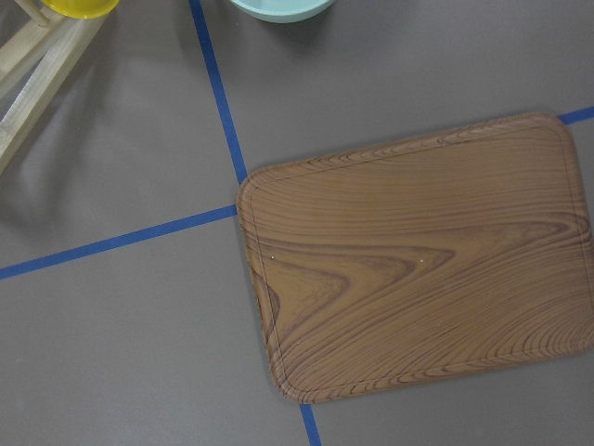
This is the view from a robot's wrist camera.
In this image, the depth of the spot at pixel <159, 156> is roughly 15.6 in.
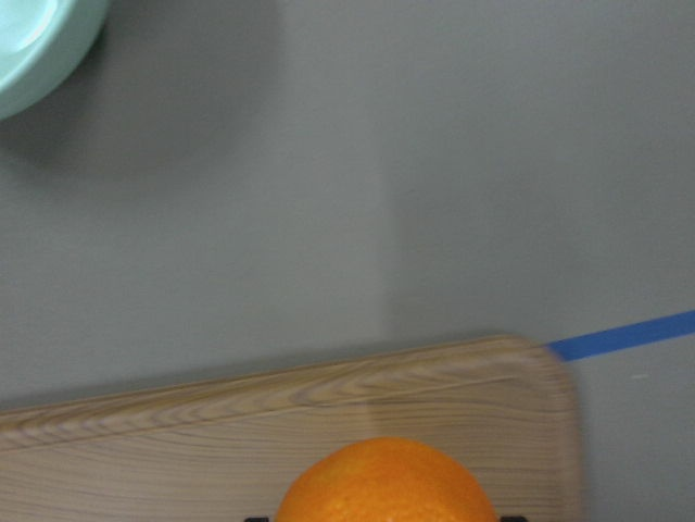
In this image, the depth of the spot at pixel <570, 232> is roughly 8.4 in.
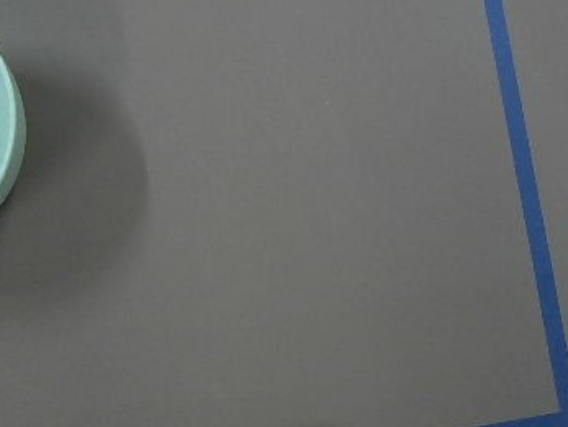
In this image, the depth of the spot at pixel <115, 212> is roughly 16.5 in.
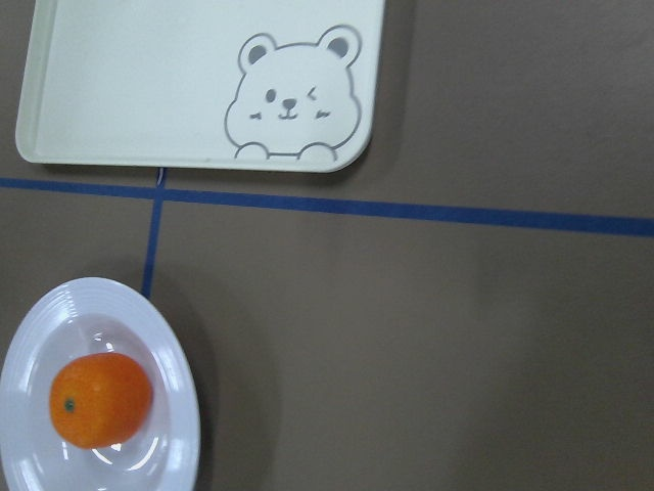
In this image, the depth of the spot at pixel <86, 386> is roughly 13.4 in.
